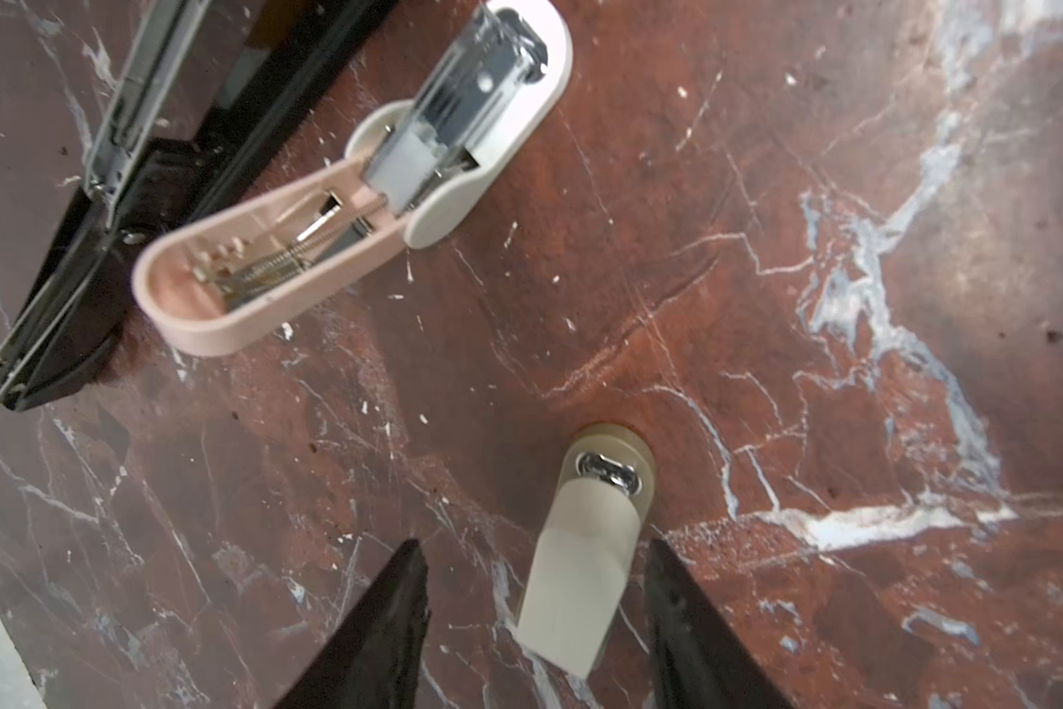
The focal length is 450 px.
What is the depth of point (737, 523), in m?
0.131
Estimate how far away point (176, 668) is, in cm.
27.2
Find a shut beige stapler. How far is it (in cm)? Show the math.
Location: (582, 553)
Edge pixels: (540, 533), (632, 562)
Apparent size = sqrt((632 - 540)^2 + (562 - 533)^2) = 96 px
Actual size ≈ 2.2 cm
Distance = focal length * actual size / apparent size = 450 * 2.2 / 96 = 10.3 cm
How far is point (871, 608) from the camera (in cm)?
12.3
